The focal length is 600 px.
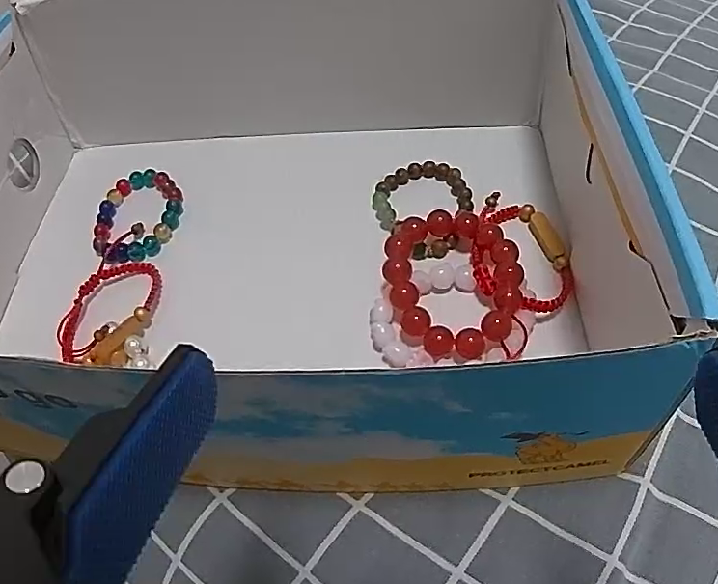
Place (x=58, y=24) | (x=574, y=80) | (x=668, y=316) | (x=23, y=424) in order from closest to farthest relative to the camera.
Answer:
(x=668, y=316)
(x=23, y=424)
(x=574, y=80)
(x=58, y=24)

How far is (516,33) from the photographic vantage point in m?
0.30

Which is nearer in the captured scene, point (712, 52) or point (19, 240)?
point (19, 240)

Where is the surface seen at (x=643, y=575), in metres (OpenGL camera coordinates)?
(0.103, -0.116, -0.195)

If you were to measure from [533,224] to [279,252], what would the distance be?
0.13 m

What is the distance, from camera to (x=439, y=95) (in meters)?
0.34

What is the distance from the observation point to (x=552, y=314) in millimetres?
271

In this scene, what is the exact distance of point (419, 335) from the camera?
265 mm

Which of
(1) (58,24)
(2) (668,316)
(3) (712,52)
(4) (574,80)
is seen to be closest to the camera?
(2) (668,316)

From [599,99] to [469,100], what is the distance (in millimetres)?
145

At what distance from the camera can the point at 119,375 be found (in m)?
0.15

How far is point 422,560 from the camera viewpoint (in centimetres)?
21.5

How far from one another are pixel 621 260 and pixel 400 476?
0.11 m

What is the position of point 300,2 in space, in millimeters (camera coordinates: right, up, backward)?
(-36, 154, -295)

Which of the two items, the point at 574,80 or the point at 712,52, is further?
the point at 712,52

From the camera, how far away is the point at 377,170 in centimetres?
34.2

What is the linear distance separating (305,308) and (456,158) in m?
0.13

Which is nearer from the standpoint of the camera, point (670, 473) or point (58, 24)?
point (670, 473)

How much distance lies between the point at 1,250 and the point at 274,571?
24.0 centimetres

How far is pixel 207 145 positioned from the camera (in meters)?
0.38

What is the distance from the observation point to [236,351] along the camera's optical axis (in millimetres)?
284

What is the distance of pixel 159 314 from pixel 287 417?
6.19 inches

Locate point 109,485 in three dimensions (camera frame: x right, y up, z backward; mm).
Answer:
(-37, -29, -79)
